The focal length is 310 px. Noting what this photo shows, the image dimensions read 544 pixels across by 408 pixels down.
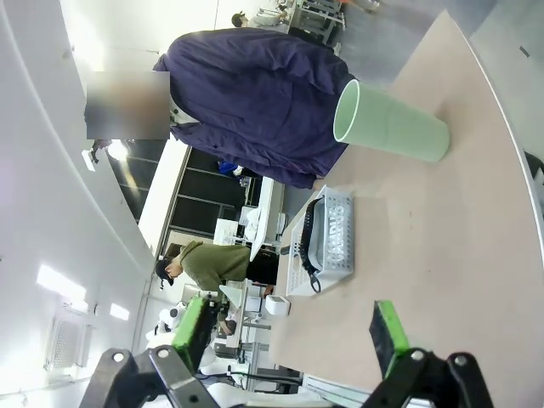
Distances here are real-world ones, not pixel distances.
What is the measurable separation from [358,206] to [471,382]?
1.960 feet

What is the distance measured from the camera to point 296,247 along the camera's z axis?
2.958 feet

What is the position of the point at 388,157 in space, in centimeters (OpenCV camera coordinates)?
(23.1, -10.7, 54.9)

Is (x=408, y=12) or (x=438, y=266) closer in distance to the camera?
(x=438, y=266)

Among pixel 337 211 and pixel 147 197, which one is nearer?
pixel 337 211

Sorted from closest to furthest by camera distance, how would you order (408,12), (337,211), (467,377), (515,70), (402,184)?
1. (467,377)
2. (402,184)
3. (337,211)
4. (515,70)
5. (408,12)

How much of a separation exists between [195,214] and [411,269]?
5.217m

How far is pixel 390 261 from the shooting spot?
484 millimetres

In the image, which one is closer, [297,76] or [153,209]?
[297,76]

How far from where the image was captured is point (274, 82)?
742mm

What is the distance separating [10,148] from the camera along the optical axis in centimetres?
188.5

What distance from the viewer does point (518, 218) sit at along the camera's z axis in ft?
0.814

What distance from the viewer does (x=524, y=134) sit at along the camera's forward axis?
0.853 m

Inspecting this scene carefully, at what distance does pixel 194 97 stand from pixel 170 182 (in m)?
4.652

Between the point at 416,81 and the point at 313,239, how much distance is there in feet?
1.280

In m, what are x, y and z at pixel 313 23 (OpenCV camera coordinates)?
(0.588, -2.403, 3.364)

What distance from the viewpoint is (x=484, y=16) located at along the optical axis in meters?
1.002

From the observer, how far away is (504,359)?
22.5cm

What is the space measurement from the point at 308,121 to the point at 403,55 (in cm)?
163.1

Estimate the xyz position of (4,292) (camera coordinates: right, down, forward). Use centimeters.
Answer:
(-218.9, 65.7, 185.3)

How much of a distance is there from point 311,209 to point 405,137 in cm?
34.8

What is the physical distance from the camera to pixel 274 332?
1160 millimetres

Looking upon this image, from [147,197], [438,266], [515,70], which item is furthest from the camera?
[147,197]
